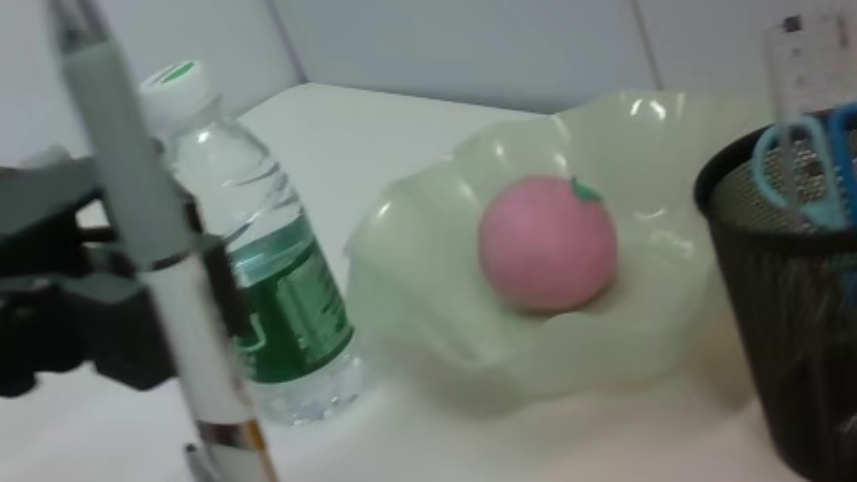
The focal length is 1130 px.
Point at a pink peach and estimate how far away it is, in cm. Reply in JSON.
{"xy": [544, 246], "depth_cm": 51.1}
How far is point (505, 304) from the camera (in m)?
0.550
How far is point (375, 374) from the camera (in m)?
0.555
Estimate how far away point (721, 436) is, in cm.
42.9
